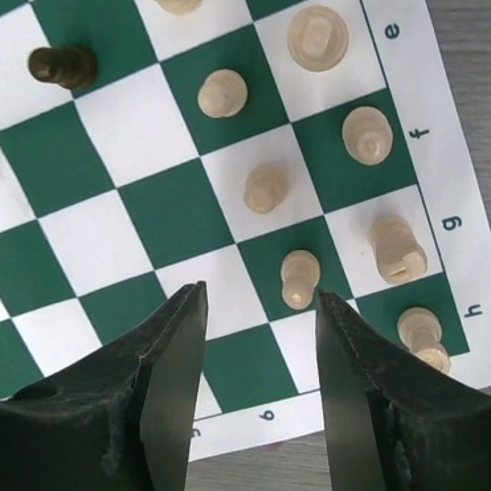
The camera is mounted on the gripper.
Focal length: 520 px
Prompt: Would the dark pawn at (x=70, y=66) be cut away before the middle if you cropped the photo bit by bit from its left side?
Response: Yes

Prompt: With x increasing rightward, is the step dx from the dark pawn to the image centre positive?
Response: Yes

